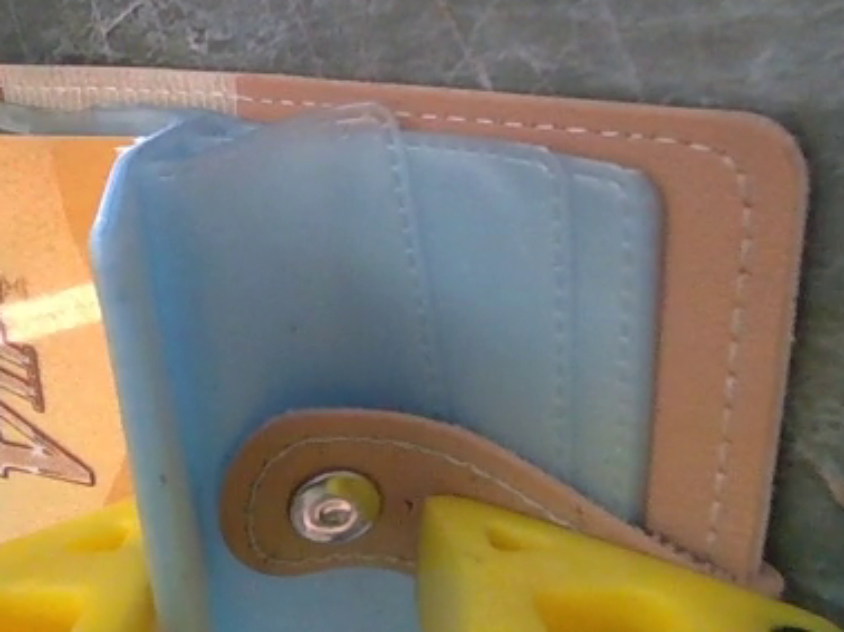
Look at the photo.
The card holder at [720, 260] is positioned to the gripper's right.
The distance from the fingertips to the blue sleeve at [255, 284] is 3.0 centimetres.
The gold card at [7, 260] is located 5.2 centimetres from the end effector's fingertips.
